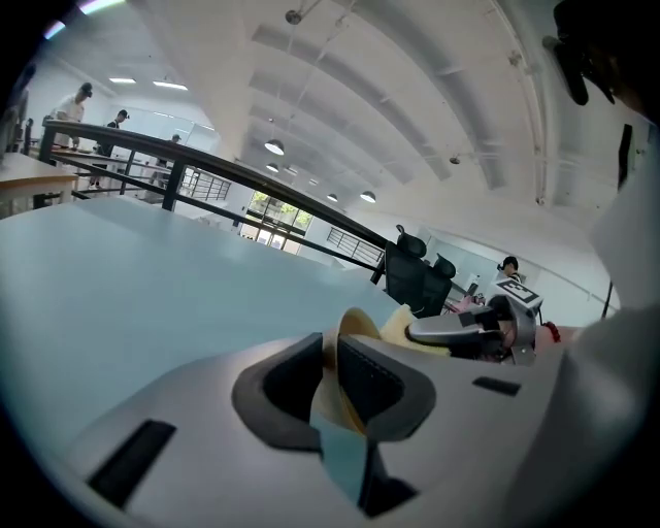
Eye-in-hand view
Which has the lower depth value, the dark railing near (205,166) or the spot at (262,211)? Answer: The dark railing near (205,166)
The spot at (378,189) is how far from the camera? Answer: 19.0 ft
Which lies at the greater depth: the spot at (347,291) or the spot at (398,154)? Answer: The spot at (398,154)
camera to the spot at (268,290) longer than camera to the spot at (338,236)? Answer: No
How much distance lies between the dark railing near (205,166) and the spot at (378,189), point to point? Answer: 20.9 ft
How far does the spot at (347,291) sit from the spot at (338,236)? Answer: 20.5 ft
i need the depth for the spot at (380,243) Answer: 3.4 ft
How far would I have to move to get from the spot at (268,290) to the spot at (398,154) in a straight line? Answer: 16.1 ft
